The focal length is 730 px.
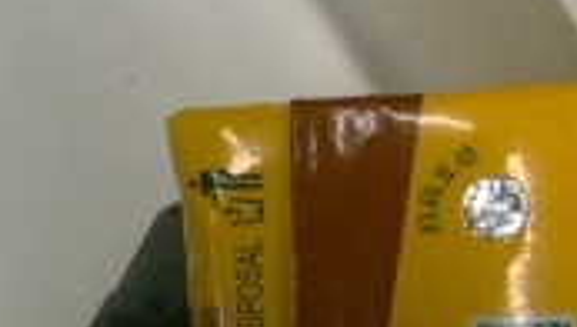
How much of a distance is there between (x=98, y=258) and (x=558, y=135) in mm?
130

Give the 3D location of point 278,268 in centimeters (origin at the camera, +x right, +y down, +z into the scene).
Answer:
(-0.1, 1.1, 7.5)

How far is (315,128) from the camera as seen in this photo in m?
0.07

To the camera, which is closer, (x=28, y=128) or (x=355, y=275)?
(x=355, y=275)

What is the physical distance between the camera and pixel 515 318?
0.237 feet

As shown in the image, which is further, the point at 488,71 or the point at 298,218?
the point at 488,71

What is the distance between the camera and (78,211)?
179mm

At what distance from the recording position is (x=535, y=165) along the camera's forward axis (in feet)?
0.24

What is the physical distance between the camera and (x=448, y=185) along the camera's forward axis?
0.241 feet

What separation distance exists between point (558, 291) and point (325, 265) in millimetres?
24

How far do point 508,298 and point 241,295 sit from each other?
2.8 cm

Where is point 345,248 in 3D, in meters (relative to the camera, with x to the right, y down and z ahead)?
(0.006, 0.009, 0.074)

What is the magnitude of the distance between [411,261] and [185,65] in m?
0.12

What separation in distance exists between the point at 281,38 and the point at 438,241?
0.368ft

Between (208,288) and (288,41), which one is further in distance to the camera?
(288,41)

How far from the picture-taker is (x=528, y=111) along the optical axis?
7.4cm

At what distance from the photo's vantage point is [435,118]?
74 mm

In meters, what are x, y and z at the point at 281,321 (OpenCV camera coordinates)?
(-0.001, 0.017, 0.075)

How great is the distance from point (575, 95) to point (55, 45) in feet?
0.46

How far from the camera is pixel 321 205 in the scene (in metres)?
0.07

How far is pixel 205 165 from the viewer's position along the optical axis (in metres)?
0.08
